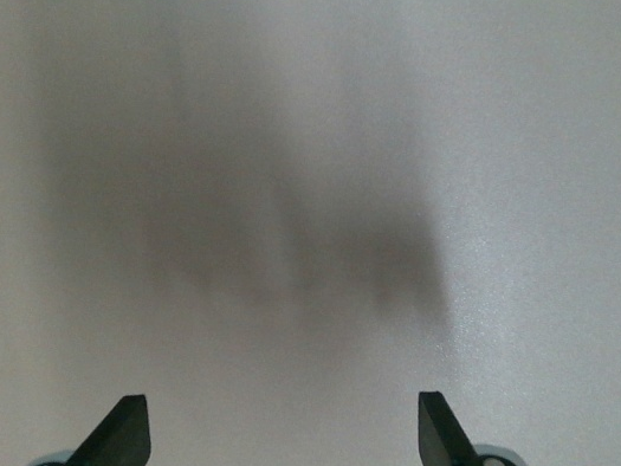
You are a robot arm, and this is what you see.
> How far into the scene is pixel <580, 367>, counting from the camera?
About 22.3 cm
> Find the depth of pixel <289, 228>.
About 24.9 cm
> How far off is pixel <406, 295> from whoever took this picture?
About 23.8 cm
